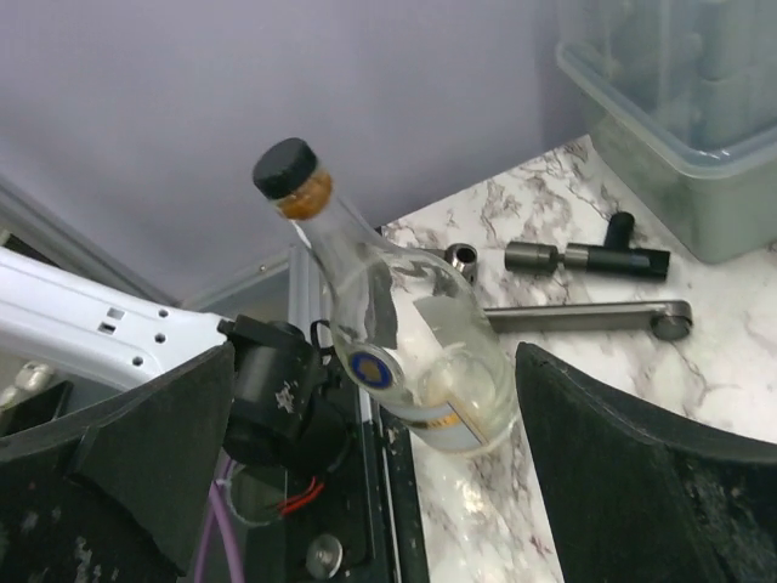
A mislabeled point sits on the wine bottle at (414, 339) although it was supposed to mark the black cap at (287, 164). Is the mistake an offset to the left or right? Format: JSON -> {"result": "right"}
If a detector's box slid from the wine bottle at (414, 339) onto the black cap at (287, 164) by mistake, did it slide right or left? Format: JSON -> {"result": "left"}
